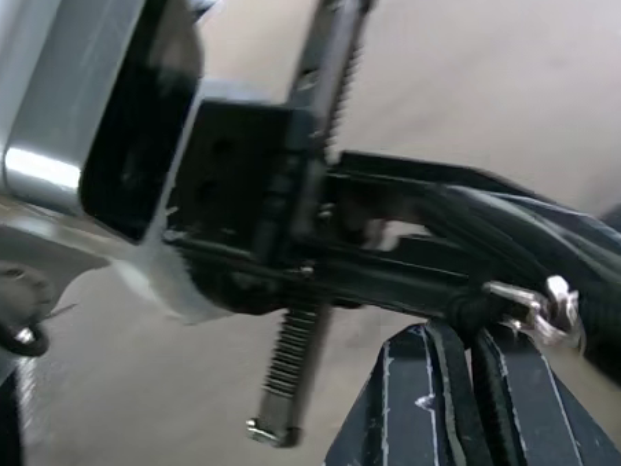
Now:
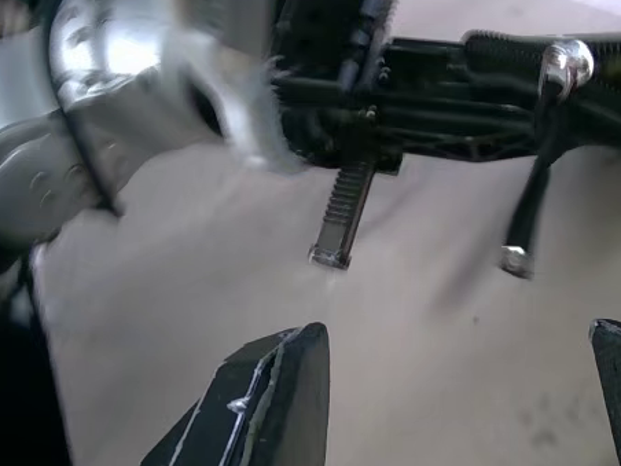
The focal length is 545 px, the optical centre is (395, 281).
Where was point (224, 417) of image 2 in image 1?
on the gripper
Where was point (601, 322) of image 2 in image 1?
on the gripper
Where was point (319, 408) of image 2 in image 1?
on the gripper
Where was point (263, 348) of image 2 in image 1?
on the gripper
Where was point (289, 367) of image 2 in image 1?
on the gripper
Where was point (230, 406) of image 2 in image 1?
on the gripper
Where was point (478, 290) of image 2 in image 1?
out of view
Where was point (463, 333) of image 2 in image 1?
out of view
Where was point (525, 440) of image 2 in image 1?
out of view
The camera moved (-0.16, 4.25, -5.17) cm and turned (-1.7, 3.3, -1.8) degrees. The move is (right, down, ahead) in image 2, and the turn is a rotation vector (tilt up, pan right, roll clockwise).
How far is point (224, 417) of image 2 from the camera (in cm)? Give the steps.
In image 1: it moves with the camera, so can't triangulate
Estimated depth ≈ 6.5 cm
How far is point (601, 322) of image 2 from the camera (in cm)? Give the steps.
In image 1: it moves with the camera, so can't triangulate
Estimated depth ≈ 9.8 cm
